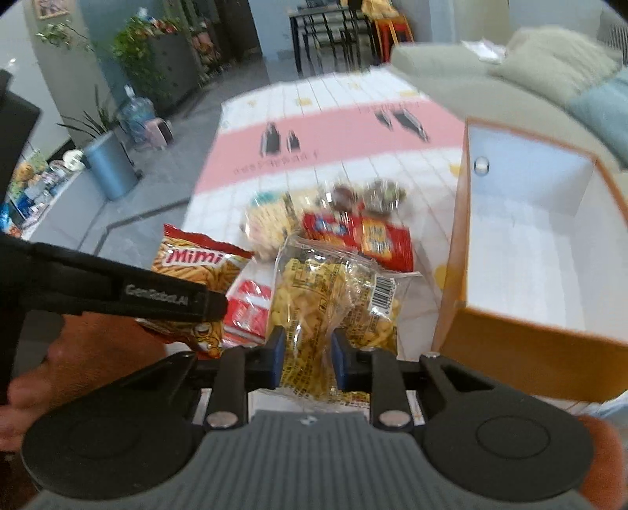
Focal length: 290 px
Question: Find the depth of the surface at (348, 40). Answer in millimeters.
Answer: The camera is 2827 mm from the surface at (348, 40).

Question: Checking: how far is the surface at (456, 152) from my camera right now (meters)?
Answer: Depth: 0.465 m.

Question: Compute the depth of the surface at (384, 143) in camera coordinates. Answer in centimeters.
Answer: Approximately 51.7 cm.

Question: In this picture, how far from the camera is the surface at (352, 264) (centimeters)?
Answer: 16.3 cm.

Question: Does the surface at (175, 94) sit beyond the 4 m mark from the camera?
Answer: no

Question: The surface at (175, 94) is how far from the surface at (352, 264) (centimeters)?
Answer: It's about 332.6 cm.

